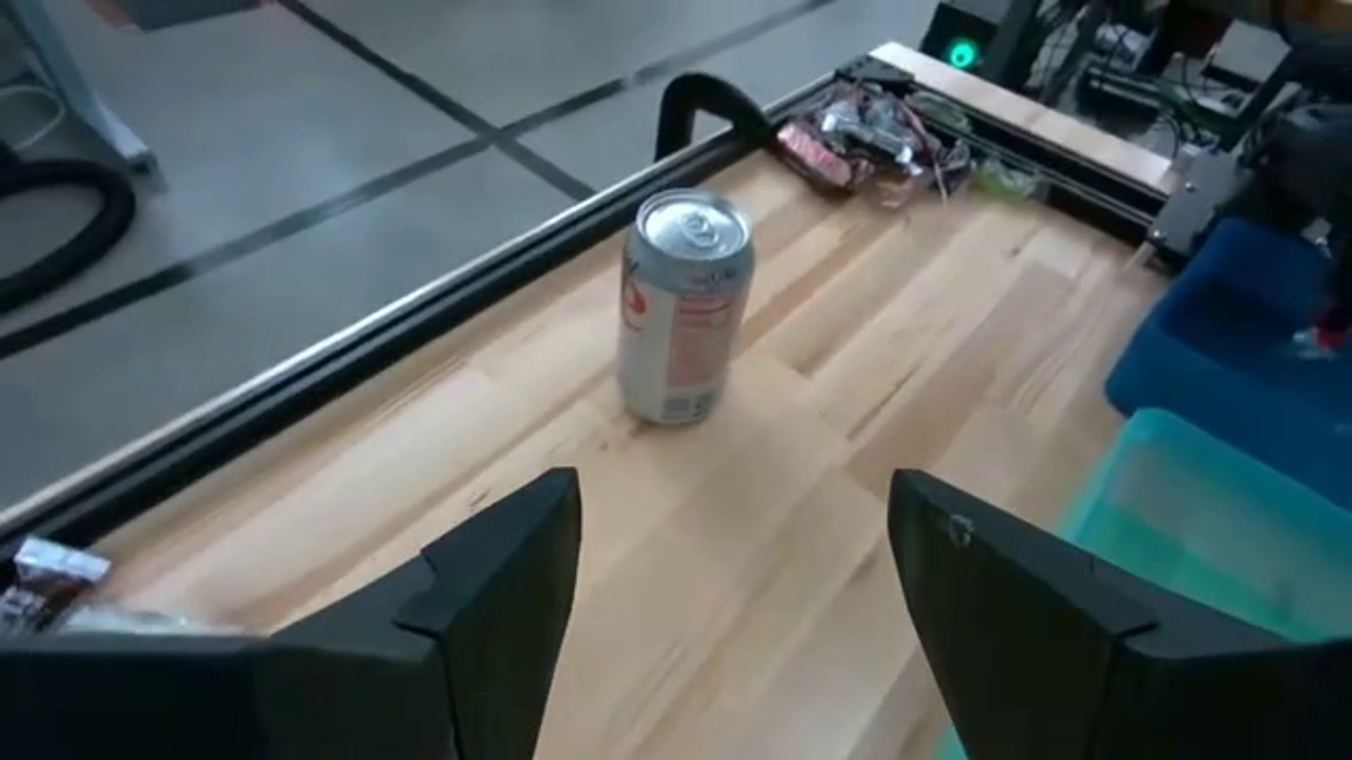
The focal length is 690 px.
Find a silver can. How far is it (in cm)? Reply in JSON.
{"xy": [687, 267], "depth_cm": 31.3}
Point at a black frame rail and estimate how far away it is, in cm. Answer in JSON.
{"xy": [106, 497], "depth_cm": 32.2}
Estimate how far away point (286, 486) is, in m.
0.349
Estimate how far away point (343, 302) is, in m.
1.643
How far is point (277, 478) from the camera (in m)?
0.351
